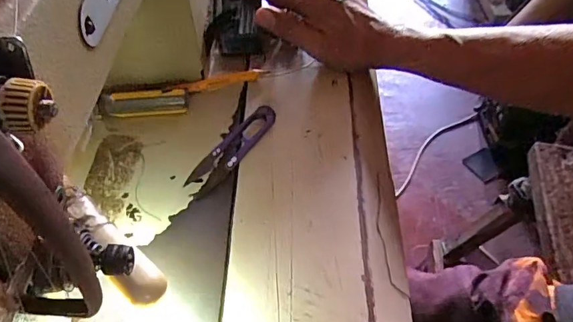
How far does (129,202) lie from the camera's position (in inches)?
13.34

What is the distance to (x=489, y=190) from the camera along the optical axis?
136.4cm

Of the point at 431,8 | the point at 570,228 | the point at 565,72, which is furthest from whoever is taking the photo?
the point at 431,8

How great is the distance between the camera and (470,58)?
43.7 cm

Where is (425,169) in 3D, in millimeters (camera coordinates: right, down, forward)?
(391, 25, 1377)

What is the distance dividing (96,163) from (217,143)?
0.335ft

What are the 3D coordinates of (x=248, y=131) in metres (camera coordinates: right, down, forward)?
(-0.033, -0.025, 0.382)

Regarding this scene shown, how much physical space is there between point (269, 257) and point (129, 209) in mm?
113

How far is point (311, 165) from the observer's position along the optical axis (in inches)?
14.68

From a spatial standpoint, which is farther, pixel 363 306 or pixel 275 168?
pixel 275 168

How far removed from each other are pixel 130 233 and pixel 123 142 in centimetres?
9.1

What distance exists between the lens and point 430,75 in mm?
448

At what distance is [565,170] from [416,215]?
534 mm

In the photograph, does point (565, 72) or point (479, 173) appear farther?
point (479, 173)

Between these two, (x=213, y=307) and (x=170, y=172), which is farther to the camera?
(x=170, y=172)

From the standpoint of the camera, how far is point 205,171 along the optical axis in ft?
1.180

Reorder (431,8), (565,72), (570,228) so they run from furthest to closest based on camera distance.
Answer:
(431,8) > (570,228) > (565,72)

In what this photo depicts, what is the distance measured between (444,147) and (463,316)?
1.029 m

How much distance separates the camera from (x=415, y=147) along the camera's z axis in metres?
1.436

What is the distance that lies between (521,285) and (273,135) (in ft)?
0.965

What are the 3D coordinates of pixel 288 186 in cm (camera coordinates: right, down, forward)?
(0.0, 2.0, 35.6)

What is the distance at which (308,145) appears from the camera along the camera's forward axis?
1.265 ft

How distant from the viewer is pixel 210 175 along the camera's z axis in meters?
0.357
